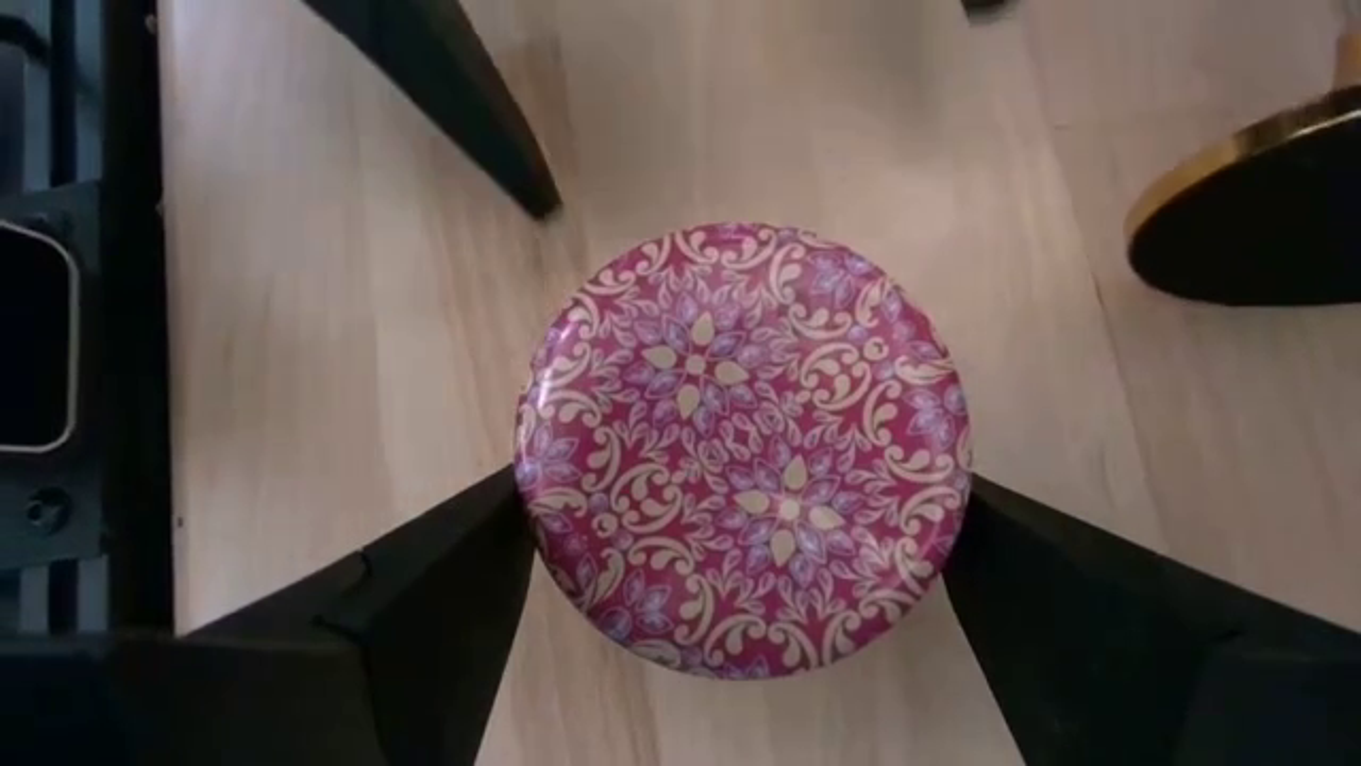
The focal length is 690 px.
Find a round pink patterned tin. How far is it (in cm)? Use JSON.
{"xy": [745, 426], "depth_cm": 8.7}
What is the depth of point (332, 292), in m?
0.140
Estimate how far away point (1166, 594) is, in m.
0.065
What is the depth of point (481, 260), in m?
0.137
